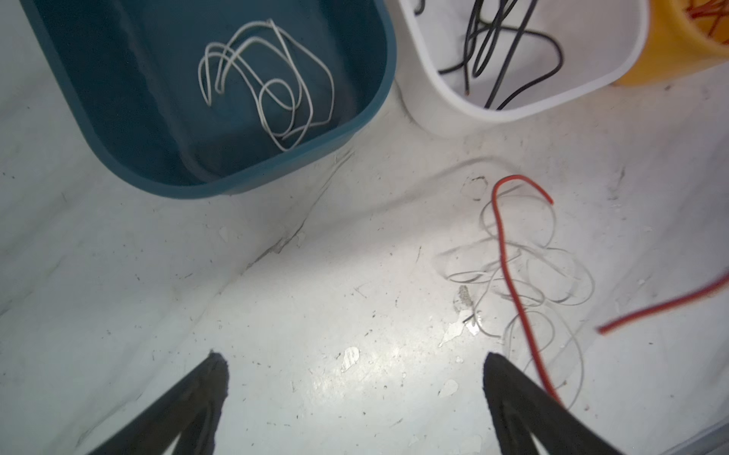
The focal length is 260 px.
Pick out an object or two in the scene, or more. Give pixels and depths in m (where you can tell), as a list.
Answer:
- red cable [507,277]
- white coil [276,78]: 0.193 m
- loose white cables [535,298]

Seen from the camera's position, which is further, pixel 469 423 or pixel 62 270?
pixel 469 423

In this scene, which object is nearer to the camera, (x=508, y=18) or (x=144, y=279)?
(x=144, y=279)

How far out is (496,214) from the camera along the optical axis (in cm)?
21.8

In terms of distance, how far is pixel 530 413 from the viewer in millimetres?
71

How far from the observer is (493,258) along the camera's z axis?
216 mm

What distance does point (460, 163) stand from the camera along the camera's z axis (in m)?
0.215

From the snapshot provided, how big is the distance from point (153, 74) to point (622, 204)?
399 mm

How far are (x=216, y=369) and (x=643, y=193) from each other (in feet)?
1.167

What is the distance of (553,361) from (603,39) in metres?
0.236

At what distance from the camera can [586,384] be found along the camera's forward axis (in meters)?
0.222

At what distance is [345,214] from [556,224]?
0.185 meters

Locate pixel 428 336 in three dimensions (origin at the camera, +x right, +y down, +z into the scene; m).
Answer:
(0.056, 0.084, 0.206)

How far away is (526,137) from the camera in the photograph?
22.4cm

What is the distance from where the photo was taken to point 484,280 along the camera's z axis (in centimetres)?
21.4

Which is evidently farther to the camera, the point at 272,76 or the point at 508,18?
the point at 508,18

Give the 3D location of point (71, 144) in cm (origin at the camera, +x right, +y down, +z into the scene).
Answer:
(-20.0, -5.2, 17.9)

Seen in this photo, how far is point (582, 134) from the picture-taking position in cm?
23.2
